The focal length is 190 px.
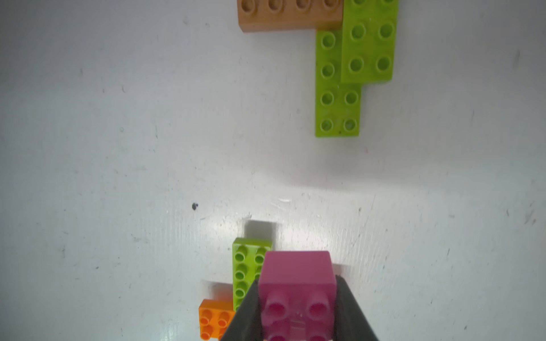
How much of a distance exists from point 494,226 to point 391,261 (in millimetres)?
85

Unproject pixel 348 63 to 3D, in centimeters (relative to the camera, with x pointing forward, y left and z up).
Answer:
(11.9, -4.6, 6.4)

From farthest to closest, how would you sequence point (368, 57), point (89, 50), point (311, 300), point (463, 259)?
1. point (463, 259)
2. point (89, 50)
3. point (368, 57)
4. point (311, 300)

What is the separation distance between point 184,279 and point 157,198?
0.080 metres

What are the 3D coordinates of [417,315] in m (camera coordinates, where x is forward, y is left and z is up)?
(0.180, -0.134, -0.126)

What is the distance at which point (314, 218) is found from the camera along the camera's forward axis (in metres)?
0.166

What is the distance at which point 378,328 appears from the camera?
18.6cm

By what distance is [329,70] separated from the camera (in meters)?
0.126

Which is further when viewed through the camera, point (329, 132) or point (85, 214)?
point (85, 214)

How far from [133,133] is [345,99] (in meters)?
0.168

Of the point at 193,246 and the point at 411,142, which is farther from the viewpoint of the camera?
the point at 193,246

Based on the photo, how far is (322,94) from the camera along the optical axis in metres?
0.129

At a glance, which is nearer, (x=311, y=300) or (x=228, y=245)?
(x=311, y=300)

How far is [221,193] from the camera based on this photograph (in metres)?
0.165

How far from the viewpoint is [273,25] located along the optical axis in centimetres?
11.8

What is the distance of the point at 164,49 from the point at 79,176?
0.428ft

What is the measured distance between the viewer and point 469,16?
0.418ft

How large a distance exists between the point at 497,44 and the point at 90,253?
14.65 inches

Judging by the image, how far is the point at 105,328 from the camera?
20.6cm

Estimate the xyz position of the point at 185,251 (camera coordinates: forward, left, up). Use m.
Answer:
(0.180, 0.084, -0.069)

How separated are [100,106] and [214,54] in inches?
4.01

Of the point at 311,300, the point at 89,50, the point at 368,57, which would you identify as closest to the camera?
the point at 311,300

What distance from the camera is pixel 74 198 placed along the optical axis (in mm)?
175
